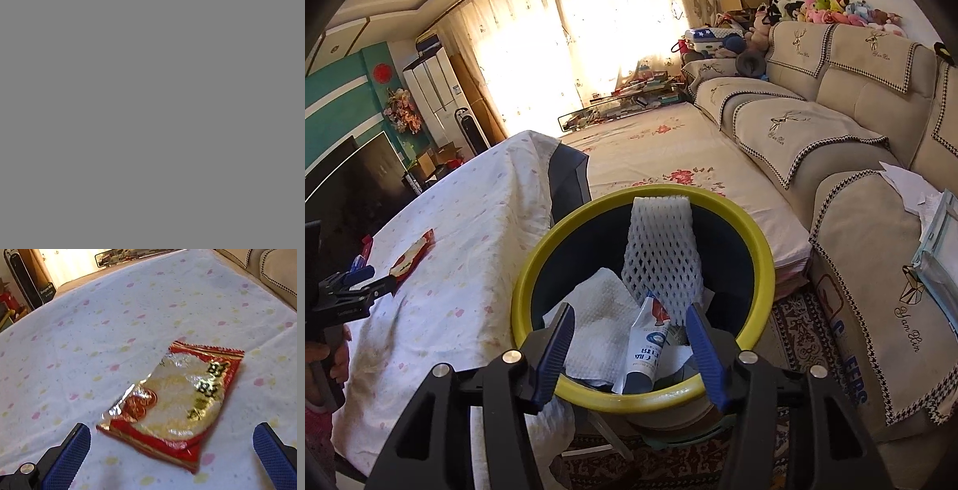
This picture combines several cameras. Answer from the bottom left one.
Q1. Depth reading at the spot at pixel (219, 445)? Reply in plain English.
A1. In camera coordinates, the spot at pixel (219, 445) has a depth of 0.124m.

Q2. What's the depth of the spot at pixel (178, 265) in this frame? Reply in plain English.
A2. The picture puts the spot at pixel (178, 265) at a depth of 0.290m.

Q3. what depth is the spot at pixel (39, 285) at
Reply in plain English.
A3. The distance between the lens and the spot at pixel (39, 285) is 2.163m.

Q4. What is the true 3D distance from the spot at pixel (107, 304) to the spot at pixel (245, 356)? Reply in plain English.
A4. Straight-line distance, the spot at pixel (107, 304) to the spot at pixel (245, 356): 0.195m.

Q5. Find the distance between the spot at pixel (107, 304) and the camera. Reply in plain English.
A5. The distance between the lens and the spot at pixel (107, 304) is 0.269m.

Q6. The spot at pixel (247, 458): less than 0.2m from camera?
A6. Yes

